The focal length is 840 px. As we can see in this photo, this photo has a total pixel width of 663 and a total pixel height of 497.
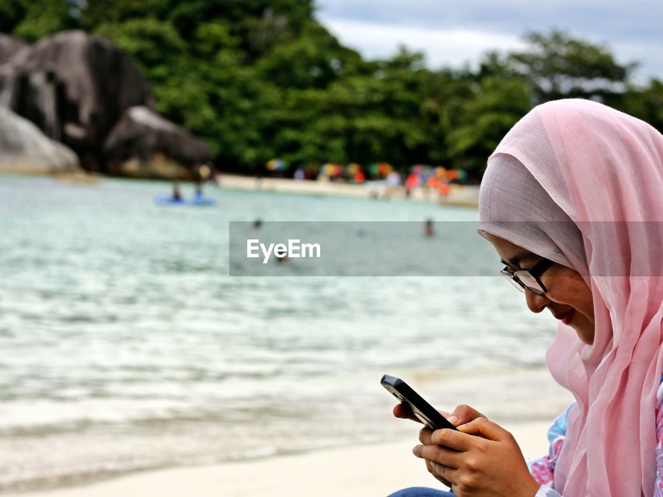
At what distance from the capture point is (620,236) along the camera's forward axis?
1.11 m

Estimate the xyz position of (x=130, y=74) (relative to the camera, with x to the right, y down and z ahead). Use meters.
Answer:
(-7.33, -6.37, 30.91)

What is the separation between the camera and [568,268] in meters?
1.14

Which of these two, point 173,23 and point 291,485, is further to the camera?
point 173,23

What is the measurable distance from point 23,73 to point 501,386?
2618 cm

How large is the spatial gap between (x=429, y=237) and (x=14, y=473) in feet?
54.1

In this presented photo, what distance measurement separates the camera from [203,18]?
142 ft

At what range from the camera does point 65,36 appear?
29530 mm

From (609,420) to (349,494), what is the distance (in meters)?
1.61

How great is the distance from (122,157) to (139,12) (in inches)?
550

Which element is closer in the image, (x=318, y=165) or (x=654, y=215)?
(x=654, y=215)

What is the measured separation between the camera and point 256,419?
12.8 feet

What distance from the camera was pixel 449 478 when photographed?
1.14 metres

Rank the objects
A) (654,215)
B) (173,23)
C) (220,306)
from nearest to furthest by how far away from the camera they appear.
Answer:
1. (654,215)
2. (220,306)
3. (173,23)

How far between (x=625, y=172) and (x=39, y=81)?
2906 cm

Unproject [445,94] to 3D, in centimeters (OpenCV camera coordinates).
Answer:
(530, -718, 3929)

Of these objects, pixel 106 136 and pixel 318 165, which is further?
pixel 318 165

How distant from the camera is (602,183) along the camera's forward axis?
1.10 metres

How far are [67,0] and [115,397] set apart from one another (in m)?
41.9

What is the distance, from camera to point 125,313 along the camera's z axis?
276 inches

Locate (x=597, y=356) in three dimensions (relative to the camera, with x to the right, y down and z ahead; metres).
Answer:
(0.37, 0.15, 1.18)

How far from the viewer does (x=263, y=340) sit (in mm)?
6151

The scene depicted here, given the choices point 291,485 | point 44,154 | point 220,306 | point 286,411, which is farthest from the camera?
point 44,154
